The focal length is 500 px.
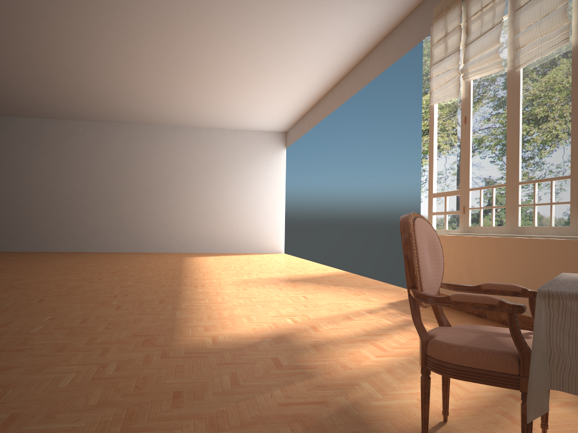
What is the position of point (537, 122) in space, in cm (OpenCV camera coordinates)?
(219, -88, 441)

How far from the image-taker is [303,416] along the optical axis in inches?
89.0

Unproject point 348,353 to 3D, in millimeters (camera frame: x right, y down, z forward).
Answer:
(406, 896, 3414)

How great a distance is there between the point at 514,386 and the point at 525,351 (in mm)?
129

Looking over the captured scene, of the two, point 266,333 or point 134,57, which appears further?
point 134,57

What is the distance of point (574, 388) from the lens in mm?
1488

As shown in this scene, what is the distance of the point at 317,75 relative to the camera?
10329mm

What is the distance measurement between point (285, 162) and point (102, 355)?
13.6 m

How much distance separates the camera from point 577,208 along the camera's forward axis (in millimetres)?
3927

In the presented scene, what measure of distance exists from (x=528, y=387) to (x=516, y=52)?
3.97 metres

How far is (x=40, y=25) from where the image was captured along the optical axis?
7.95 metres

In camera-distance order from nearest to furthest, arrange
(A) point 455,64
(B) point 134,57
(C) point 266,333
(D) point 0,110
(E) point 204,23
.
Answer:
1. (C) point 266,333
2. (A) point 455,64
3. (E) point 204,23
4. (B) point 134,57
5. (D) point 0,110

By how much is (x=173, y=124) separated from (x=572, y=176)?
1330 centimetres

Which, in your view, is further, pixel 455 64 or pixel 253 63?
pixel 253 63

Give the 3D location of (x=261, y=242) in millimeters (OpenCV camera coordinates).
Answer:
(-891, 638, 16291)

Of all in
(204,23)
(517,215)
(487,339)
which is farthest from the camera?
(204,23)

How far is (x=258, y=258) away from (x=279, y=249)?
284 cm

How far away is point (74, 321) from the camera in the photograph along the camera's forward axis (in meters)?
4.37

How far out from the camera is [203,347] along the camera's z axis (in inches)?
139

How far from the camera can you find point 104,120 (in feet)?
49.6

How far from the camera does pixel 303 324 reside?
4423 millimetres

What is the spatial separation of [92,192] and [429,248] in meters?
14.7
